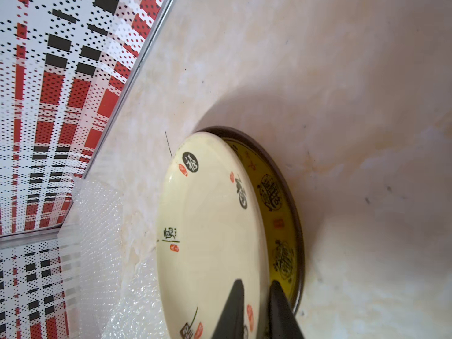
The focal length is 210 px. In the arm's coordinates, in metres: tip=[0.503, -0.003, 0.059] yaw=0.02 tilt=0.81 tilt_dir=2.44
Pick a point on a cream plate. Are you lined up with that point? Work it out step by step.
Cream plate: at (208, 219)
Spot straight below the gripper: (283, 272)
Offset right in the picture ~ -0.070 m
Offset up in the picture ~ 0.021 m
Picture right, in the arm's axes = (cos(yaw), sin(yaw)) = (cos(0.02), sin(0.02)) = (1.000, 0.020)
Picture up, in the arm's axes = (-sin(yaw), cos(yaw)) = (-0.020, 1.000)
Move = offset right * picture right + offset up * picture up = -0.070 * (1.000, 0.020) + 0.021 * (-0.020, 1.000) = (-0.070, 0.020) m
New position = tip + move = (0.503, -0.003) + (-0.070, 0.020) = (0.433, 0.017) m
Distance to move = sqrt((-0.070)**2 + 0.020**2) = 0.073 m
Lined up (within 0.02 m)? 0.073 >= 0.02, so no
